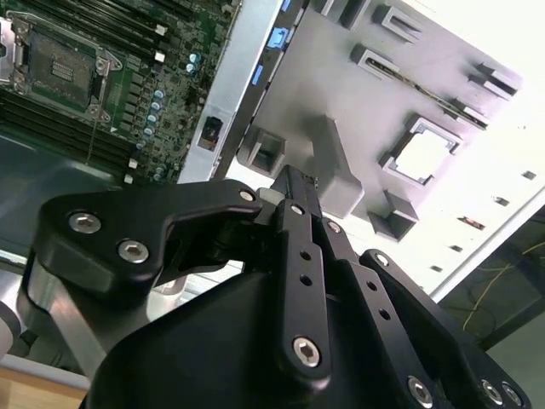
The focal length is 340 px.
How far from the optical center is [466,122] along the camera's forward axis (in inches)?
12.50

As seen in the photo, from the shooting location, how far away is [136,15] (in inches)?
11.42

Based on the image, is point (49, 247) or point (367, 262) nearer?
point (49, 247)

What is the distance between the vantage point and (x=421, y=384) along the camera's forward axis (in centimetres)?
6.7

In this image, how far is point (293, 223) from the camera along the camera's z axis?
0.354ft

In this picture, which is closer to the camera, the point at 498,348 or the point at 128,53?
the point at 128,53

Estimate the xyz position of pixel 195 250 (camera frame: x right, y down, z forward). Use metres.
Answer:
(-0.024, 0.015, 0.106)

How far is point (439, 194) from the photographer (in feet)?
1.298

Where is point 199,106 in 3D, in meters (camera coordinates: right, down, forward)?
(-0.068, -0.091, 0.320)

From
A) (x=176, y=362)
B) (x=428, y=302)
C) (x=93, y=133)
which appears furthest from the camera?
(x=93, y=133)

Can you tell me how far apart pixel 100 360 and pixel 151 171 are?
33.3cm

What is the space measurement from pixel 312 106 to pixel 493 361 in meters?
0.289

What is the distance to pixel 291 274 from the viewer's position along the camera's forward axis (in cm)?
8.3

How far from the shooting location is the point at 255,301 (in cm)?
8.0

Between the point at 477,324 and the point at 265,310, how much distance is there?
2.031m

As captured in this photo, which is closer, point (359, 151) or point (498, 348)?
point (359, 151)

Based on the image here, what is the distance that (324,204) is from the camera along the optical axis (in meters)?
0.237

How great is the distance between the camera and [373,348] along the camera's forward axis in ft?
0.243

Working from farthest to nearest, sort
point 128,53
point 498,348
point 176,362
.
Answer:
point 498,348, point 128,53, point 176,362

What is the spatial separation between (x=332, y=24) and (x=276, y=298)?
295mm

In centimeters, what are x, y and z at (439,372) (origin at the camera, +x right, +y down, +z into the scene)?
(4.5, 4.5, 8.9)

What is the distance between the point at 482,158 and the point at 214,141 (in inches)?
12.63

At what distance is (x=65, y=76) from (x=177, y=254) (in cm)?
30.9
